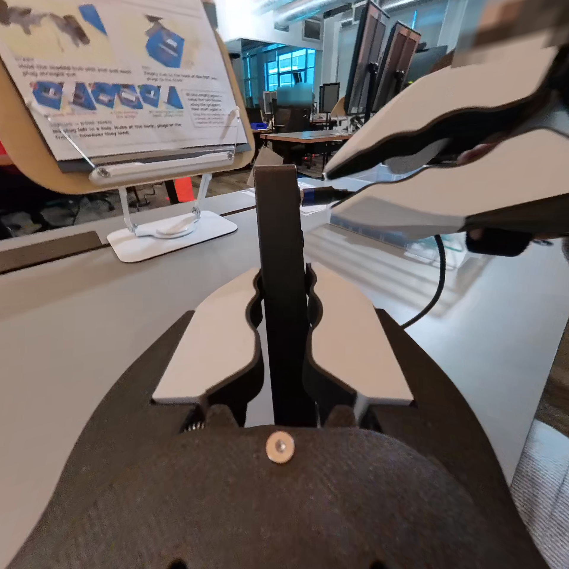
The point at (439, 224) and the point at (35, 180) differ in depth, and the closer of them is the point at (439, 224).
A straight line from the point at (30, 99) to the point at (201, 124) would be 0.20 metres long.
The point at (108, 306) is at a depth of 0.31 metres.
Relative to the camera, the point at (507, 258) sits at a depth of 0.39 metres.
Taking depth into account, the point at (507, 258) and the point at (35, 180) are 0.67 metres apart.
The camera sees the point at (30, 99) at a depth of 0.27 metres.
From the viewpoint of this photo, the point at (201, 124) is 0.39 metres away.
